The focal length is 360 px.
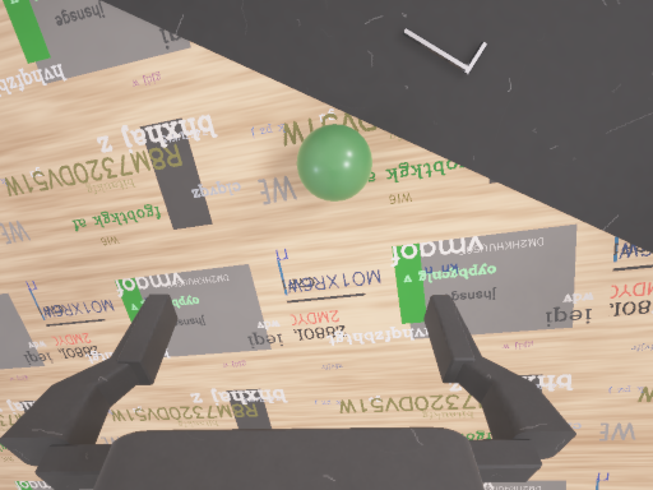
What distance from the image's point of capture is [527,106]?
0.653 ft

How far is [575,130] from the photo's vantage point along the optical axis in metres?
0.20

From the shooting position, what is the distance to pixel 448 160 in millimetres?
215

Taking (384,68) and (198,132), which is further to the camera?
(198,132)

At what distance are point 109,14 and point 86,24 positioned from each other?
1.7 centimetres

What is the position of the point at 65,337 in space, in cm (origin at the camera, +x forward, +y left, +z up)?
(30.4, 22.1, -7.8)

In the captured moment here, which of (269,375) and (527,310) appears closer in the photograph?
(527,310)

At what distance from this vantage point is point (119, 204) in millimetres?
255

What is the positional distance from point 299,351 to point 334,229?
103mm

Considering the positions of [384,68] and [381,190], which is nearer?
[384,68]

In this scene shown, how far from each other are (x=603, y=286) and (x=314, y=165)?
199 mm

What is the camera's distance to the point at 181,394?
308 mm

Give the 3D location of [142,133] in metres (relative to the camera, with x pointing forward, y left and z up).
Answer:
(0.235, 0.121, 0.073)

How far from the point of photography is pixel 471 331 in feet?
0.82

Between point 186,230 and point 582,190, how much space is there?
253 mm

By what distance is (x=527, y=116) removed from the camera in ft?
0.66

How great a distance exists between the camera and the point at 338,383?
0.28 m
